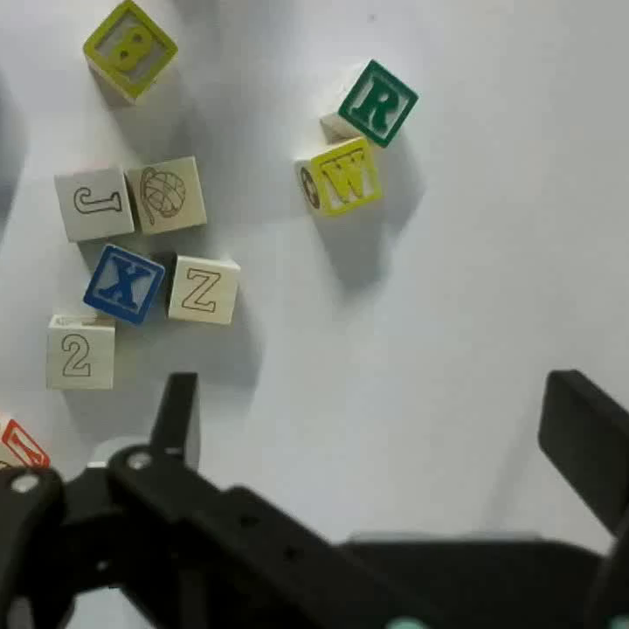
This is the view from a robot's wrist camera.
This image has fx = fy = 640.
- Which side of centre would the block at column 207, row 278 appear on in a copy of this photo wrongly mirrored left-to-right twice, left or right?
- Left
- Moving the block at column 207, row 278 the greatest distance sideways to touch a side border, which border, right or left, would it touch?
- Right
